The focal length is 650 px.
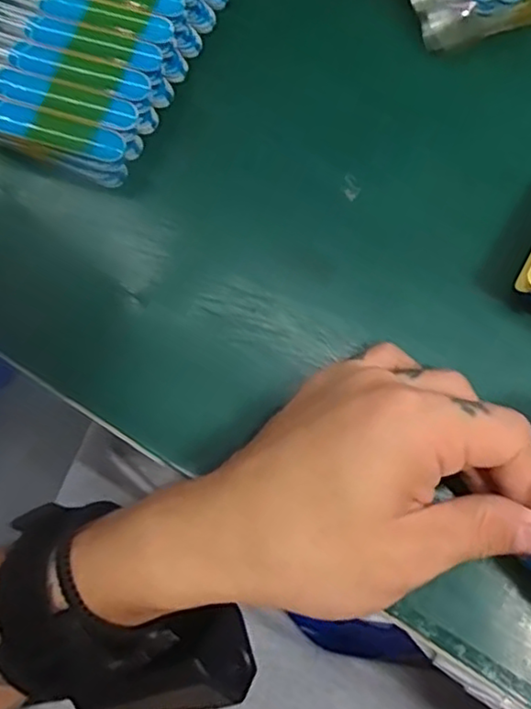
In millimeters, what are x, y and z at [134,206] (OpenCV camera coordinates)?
(-59, -69, 293)

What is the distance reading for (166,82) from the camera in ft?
0.98

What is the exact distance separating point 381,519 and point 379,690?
30.4 cm

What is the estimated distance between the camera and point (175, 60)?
299mm

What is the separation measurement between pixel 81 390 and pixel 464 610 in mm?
176

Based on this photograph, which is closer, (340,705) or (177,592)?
(177,592)

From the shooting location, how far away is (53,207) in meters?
0.30

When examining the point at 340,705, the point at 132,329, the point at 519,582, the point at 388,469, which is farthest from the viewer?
the point at 340,705

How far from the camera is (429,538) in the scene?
0.21 meters

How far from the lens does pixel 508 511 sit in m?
0.21

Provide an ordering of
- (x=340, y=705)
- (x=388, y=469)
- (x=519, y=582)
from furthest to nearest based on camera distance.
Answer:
(x=340, y=705), (x=519, y=582), (x=388, y=469)

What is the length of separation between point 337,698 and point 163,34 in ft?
1.34

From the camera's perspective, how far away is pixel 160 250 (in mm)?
289

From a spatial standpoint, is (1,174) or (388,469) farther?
(1,174)

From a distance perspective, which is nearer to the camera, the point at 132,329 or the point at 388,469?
the point at 388,469

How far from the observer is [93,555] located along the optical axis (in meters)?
0.23

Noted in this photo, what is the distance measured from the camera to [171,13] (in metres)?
0.29

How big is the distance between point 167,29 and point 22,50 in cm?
6.6

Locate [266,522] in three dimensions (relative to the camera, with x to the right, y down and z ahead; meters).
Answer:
(0.001, 0.049, 0.205)

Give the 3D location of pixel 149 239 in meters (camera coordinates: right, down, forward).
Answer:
(-0.051, -0.053, 0.290)

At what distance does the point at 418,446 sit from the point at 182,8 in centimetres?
23.1

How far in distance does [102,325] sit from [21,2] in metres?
0.17

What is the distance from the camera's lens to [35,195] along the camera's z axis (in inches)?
12.07
